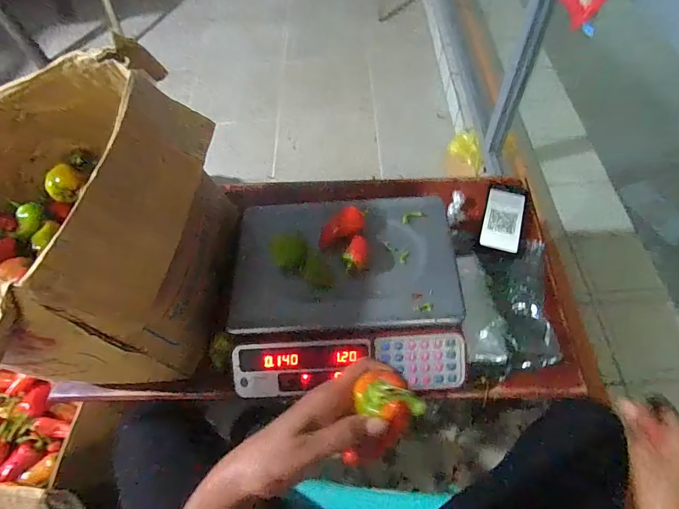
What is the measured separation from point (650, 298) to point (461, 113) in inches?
33.85

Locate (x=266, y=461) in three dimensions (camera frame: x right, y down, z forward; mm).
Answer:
(-51, 146, 274)

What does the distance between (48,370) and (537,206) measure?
1.14 meters

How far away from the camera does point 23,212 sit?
1.835ft

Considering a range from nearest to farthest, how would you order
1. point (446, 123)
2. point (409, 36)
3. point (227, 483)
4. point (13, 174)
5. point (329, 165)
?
1. point (227, 483)
2. point (13, 174)
3. point (329, 165)
4. point (446, 123)
5. point (409, 36)

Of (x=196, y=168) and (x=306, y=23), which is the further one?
(x=306, y=23)

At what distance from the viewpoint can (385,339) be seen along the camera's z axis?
557 millimetres

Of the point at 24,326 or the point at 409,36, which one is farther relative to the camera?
the point at 409,36

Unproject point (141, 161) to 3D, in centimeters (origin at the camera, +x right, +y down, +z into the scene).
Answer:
(-23.9, -11.2, 47.7)

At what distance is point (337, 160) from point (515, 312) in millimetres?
987

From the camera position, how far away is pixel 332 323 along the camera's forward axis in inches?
22.48

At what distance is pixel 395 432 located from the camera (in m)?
0.95

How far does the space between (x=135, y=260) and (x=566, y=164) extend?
4.327ft

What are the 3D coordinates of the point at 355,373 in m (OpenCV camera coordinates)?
(0.013, 0.094, 0.302)

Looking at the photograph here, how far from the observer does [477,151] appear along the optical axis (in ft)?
4.07

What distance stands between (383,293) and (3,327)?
0.43 metres

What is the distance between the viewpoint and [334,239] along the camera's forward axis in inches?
23.56

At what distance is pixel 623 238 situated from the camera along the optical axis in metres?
1.09

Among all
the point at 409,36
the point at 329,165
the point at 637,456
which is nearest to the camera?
the point at 637,456

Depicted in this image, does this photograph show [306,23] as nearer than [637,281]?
No

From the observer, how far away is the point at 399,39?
72.78 inches

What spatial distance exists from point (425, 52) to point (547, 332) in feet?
5.21

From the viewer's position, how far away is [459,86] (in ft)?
4.87
